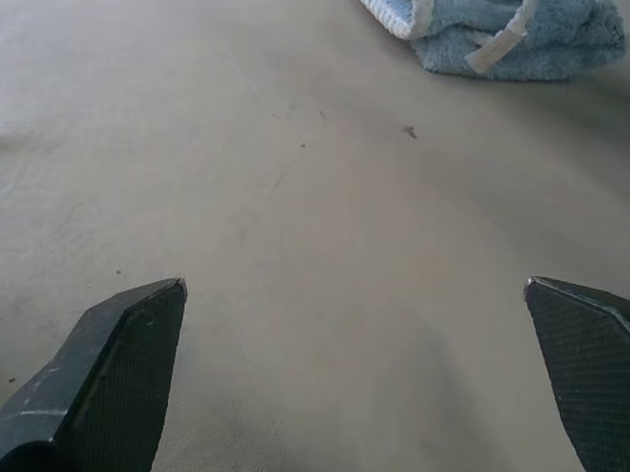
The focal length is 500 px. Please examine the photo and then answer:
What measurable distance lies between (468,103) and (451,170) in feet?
0.186

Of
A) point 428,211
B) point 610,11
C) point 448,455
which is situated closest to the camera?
point 448,455

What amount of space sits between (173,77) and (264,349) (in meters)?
0.131

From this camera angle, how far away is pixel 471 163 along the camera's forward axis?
210 mm

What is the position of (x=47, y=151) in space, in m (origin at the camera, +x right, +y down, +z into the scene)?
(-0.092, -0.029, 0.168)

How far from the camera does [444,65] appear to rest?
10.00 inches

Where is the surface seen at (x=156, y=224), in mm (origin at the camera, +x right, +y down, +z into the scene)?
(-51, -4, 158)

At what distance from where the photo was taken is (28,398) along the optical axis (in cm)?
6.0

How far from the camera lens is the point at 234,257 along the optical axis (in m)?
0.154

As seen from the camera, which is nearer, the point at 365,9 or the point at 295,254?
the point at 295,254

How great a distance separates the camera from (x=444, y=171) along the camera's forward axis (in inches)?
7.98

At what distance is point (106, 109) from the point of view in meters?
0.188

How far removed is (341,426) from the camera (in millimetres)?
124

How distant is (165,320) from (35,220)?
8.8 cm

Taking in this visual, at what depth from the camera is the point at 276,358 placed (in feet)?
0.438

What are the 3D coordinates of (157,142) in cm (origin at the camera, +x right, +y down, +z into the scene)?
(-5.8, -3.4, 18.2)

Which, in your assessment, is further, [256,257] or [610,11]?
[610,11]

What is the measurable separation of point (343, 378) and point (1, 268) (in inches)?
3.98

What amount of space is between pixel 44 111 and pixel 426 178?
14.6cm

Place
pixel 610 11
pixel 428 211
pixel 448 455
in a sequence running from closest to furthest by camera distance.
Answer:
pixel 448 455 → pixel 428 211 → pixel 610 11

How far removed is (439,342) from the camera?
145 mm

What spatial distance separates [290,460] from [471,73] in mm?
217
